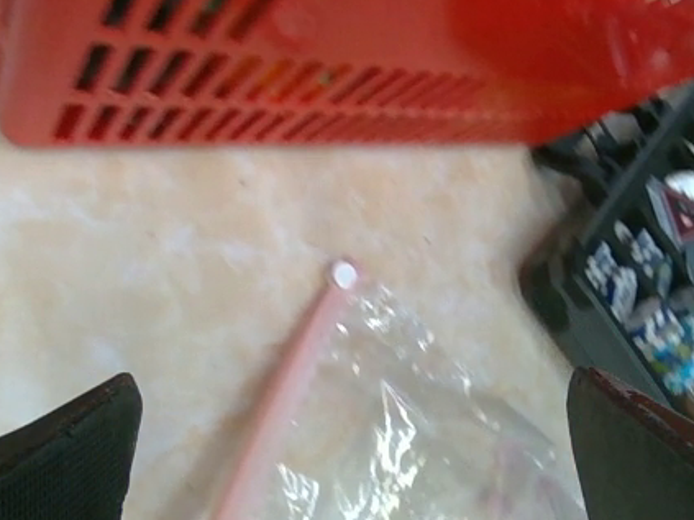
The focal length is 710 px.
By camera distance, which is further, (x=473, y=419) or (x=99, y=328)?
(x=473, y=419)

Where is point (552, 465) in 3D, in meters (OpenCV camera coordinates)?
(0.134, 0.135, 0.456)

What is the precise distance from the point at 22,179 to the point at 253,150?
4.97 inches

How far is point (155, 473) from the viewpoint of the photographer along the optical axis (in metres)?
0.316

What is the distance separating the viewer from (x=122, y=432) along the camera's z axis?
5.34 inches

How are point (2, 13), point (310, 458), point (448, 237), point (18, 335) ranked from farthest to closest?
point (448, 237) → point (310, 458) → point (18, 335) → point (2, 13)

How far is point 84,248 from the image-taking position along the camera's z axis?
333 mm

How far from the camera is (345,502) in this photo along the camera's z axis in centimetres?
36.5

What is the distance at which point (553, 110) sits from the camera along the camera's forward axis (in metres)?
0.455

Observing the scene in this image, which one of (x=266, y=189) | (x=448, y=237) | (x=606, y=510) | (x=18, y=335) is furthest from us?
(x=448, y=237)

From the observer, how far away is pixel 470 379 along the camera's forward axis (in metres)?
0.440

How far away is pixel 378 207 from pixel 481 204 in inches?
3.70

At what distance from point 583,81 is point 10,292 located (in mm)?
318

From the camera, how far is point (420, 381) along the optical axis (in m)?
0.418

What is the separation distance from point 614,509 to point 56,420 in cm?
9.4

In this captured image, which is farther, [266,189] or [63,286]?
[266,189]

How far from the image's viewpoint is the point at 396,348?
1.366 feet

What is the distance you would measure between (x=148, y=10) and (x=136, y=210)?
0.460 ft

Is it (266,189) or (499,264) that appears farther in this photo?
(499,264)

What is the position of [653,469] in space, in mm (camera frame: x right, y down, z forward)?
(46, 32, 104)

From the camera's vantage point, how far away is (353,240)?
16.72 inches

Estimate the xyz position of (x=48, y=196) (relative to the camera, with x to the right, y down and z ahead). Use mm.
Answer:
(-138, -29, 332)

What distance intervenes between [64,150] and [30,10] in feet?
0.399
